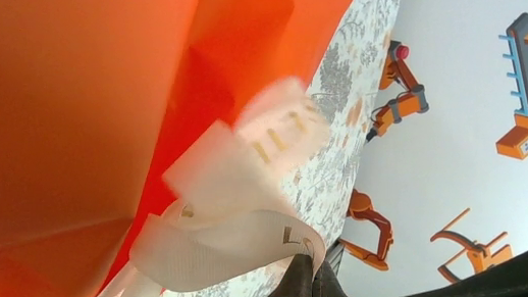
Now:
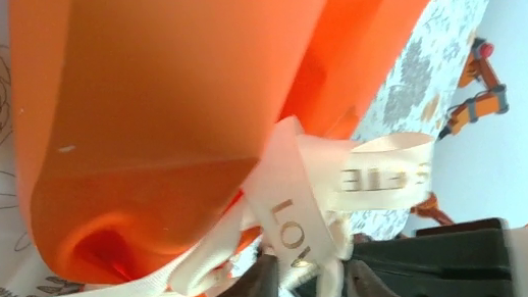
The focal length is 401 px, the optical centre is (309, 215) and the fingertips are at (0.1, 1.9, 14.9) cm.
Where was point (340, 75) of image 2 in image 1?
[254, 92]
